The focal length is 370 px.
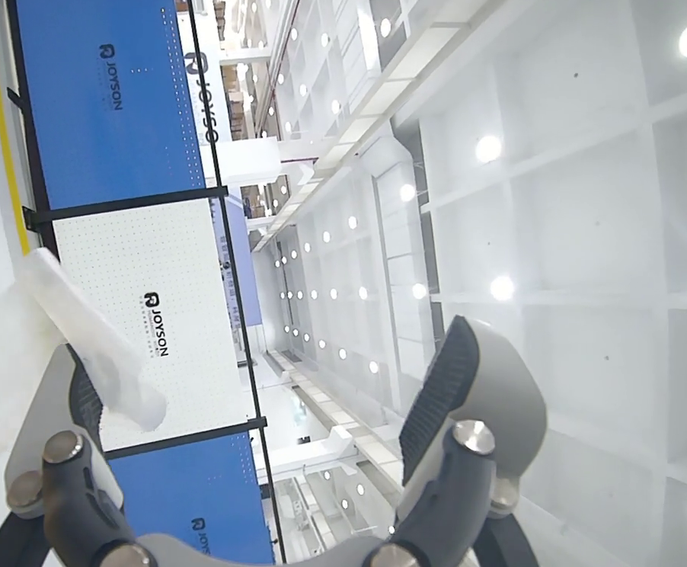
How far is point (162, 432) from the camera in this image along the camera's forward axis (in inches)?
81.86

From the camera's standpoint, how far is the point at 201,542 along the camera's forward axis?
7.016 ft

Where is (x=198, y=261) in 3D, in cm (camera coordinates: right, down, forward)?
(-90.1, -10.3, 216.6)

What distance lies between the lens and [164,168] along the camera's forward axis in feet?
6.918

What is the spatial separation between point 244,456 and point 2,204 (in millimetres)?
2004

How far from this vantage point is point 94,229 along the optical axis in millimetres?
1969

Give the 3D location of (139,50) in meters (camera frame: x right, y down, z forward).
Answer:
(-1.199, -1.383, 2.067)

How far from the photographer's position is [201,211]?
85.74 inches

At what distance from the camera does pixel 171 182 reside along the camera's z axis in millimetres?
2121

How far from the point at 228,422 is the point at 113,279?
1.139 metres

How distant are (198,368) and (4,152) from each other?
1614 mm

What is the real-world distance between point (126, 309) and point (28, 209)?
2.620 ft

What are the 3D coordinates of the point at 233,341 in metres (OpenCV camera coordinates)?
(-0.708, 0.409, 2.233)

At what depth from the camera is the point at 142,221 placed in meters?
2.059

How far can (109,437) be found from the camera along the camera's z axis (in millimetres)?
1972

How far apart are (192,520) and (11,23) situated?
3235 millimetres

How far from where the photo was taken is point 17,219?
1.695 metres

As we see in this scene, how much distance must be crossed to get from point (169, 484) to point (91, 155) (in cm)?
207.4
